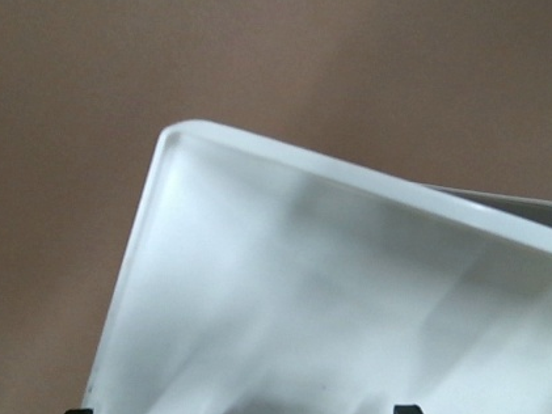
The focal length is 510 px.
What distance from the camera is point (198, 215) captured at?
13.8cm

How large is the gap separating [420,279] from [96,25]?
27.6 cm

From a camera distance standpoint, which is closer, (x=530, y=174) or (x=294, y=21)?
(x=294, y=21)

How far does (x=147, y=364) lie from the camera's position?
144mm

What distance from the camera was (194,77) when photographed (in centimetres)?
34.9

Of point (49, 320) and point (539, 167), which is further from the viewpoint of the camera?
point (539, 167)

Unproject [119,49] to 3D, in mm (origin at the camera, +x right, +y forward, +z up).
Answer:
(-103, 339, 104)

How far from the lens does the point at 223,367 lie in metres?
0.154

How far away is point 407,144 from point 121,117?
20.5 centimetres

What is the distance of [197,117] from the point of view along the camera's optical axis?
352mm

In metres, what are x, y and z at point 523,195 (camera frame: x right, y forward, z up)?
(0.196, 0.398, 0.009)

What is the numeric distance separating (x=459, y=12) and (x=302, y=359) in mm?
310

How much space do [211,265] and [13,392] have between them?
28.8cm

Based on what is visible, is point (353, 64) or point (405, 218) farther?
point (353, 64)

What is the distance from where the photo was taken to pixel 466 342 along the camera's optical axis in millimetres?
176

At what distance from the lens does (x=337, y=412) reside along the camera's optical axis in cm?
17.0

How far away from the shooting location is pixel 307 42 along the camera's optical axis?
358 mm

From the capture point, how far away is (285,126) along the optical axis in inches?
14.26

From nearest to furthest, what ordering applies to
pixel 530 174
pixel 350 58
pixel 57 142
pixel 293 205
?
pixel 293 205 < pixel 57 142 < pixel 350 58 < pixel 530 174

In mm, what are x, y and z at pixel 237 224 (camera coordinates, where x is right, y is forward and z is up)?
(-11, 142, -5)

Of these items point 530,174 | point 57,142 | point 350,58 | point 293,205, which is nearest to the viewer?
point 293,205

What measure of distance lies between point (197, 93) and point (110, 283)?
0.145 m

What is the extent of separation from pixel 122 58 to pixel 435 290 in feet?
0.865
